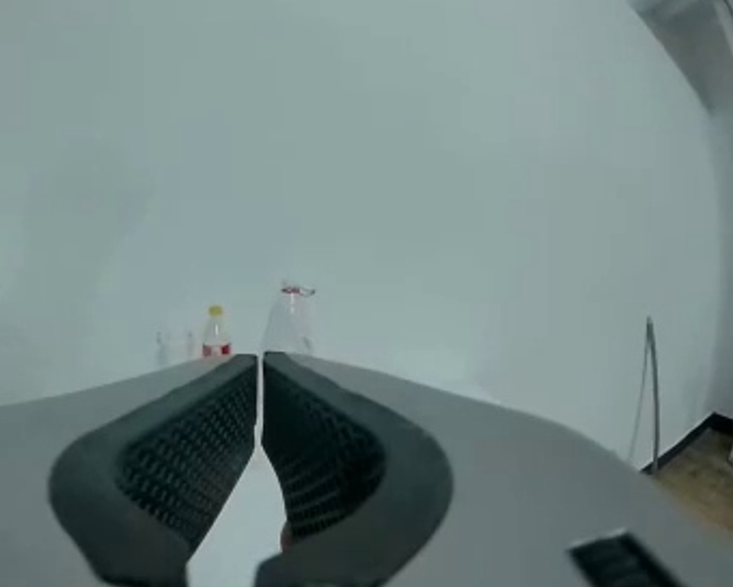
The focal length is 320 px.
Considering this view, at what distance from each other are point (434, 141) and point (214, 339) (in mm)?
712

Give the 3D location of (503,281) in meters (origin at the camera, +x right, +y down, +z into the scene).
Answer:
(0.363, -0.020, 0.898)

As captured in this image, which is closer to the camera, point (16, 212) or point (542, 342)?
point (16, 212)

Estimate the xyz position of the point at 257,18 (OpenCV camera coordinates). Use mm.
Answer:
(-242, -690, 599)

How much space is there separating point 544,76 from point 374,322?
89.0cm

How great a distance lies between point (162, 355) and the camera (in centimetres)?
68.3

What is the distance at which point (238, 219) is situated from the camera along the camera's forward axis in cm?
68.5

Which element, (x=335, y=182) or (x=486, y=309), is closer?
(x=335, y=182)

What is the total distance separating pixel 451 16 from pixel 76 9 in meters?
1.125

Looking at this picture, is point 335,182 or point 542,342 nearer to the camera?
point 335,182

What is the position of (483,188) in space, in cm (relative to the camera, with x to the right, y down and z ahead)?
(31.7, -25.6, 84.2)

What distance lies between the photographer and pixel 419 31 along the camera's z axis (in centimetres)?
72.6

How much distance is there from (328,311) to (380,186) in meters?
0.320

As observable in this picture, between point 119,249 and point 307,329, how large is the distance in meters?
0.479

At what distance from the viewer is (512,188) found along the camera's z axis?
867 mm

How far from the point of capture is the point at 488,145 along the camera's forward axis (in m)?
0.829

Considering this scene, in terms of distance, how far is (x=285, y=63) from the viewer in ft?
2.116

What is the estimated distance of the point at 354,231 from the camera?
0.765 metres

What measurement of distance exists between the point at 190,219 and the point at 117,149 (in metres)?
0.261

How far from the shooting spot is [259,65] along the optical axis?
628 mm

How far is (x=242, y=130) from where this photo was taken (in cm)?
64.8
